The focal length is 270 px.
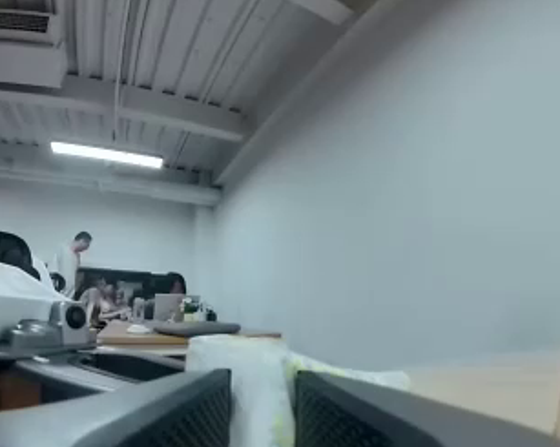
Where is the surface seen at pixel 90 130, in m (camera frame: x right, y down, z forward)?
(-2.306, -1.184, 2.883)

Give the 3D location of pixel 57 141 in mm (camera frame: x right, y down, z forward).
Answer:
(-2164, -847, 2190)

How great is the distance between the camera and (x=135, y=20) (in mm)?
1760

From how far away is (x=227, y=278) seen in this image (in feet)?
11.050

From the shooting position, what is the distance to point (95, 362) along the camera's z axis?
0.157 meters

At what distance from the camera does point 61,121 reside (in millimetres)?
2618

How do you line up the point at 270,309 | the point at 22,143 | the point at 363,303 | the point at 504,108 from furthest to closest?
the point at 22,143
the point at 270,309
the point at 363,303
the point at 504,108

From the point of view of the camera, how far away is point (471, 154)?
1080 millimetres

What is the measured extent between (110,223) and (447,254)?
402.9 cm

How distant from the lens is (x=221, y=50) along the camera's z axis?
219.8 cm

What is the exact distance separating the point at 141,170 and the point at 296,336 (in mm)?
3145

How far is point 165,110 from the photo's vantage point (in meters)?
2.589

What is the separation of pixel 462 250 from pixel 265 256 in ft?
5.780

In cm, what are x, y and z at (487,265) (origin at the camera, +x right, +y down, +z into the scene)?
(86.1, 16.0, 99.2)

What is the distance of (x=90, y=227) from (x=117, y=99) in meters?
2.154

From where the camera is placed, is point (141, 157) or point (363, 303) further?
point (141, 157)

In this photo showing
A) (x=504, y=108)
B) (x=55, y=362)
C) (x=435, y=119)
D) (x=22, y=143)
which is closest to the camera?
(x=55, y=362)

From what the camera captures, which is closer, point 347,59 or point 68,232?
point 347,59

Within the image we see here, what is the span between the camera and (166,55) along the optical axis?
7.135ft

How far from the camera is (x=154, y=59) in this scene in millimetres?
2190

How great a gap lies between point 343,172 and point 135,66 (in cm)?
214.8

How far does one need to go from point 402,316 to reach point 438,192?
643 mm

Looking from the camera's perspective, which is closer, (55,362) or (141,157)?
(55,362)
